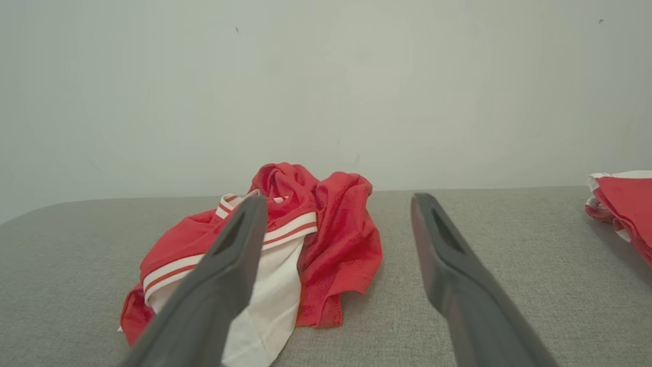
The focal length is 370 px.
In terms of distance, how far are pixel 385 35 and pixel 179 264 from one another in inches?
18.98

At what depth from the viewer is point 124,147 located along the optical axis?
79.9 centimetres

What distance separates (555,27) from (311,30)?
38.3 centimetres

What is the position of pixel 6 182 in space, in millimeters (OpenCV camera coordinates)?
(-784, -3, 925)

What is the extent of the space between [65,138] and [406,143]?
73.9 centimetres

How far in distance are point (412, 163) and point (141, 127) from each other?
0.553 metres

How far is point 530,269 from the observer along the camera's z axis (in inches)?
12.08

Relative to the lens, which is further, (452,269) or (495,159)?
(495,159)

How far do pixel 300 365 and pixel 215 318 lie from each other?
0.205 metres

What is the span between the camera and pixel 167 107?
0.740 m

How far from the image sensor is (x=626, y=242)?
32.7 centimetres

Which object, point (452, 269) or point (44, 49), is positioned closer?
point (452, 269)

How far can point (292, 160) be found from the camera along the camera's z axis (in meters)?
0.711

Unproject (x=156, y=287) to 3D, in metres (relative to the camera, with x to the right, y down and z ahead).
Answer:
(-0.129, 0.079, 0.284)

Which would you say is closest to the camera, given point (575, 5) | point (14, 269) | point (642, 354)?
point (642, 354)

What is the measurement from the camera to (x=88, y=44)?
73.4 cm

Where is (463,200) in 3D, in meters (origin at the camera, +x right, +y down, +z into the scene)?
(0.176, 0.021, 0.453)

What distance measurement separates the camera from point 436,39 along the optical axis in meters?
0.578

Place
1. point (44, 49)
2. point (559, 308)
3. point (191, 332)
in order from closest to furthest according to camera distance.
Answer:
point (191, 332) < point (559, 308) < point (44, 49)

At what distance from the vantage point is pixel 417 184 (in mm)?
667

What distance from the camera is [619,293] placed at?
0.268 m

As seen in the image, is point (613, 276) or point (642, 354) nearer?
point (642, 354)

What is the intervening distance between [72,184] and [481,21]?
0.923 metres
